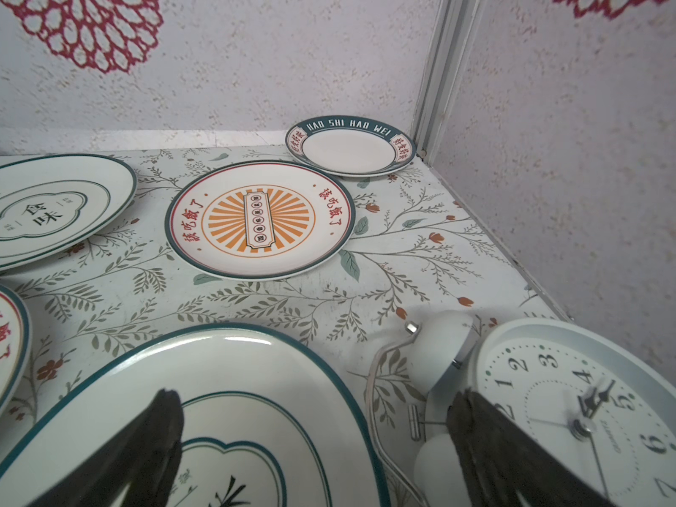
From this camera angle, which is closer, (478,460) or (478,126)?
(478,460)

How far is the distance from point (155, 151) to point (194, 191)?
0.477 ft

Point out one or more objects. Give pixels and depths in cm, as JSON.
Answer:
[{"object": "white alarm clock", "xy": [578, 417], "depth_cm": 13.9}, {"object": "thin-ringed plate", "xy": [227, 372], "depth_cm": 17.9}]

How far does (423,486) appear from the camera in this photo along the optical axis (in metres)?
0.12

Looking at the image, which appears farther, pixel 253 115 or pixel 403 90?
pixel 403 90

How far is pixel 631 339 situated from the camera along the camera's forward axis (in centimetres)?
25.3

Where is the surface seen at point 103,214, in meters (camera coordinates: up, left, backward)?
(0.036, 0.230, -0.264)

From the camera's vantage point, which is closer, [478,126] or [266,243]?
[266,243]

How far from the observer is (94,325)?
19.4 centimetres

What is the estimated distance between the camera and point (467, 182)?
16.50 inches

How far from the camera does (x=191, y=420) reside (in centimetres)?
16.1

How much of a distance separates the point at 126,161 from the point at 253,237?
0.23m

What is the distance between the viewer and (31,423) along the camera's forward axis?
0.15 meters

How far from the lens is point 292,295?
0.23 m

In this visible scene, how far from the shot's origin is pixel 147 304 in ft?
0.69

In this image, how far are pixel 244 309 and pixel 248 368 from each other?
4.8 cm

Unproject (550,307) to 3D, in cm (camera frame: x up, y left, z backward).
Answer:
(-4.2, -17.6, -24.7)

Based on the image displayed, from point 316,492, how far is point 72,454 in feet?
0.43
